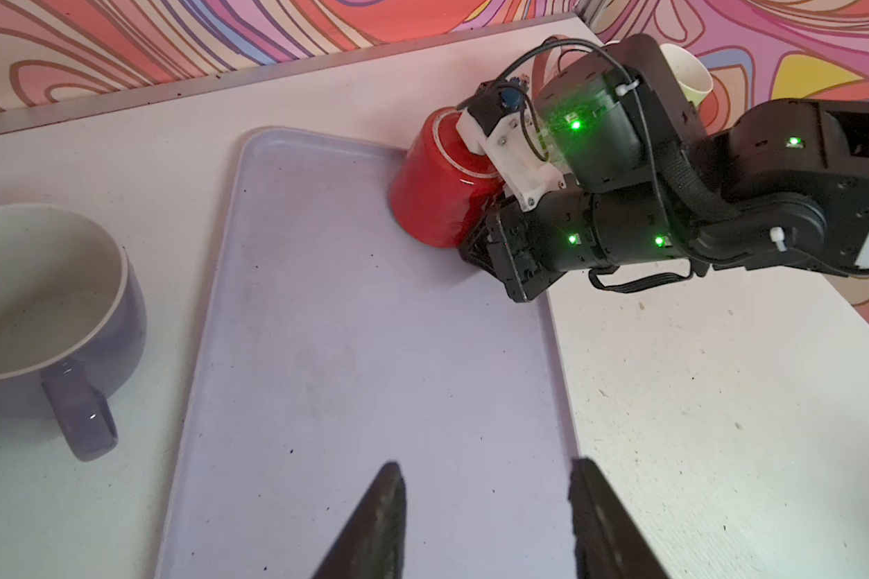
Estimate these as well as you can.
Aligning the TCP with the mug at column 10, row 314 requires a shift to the left.
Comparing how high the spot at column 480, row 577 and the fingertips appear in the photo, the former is lower.
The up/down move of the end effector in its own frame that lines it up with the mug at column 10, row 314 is 7.7 cm down.
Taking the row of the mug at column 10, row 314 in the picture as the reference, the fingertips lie below it.
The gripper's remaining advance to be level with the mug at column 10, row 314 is 16.3 cm.
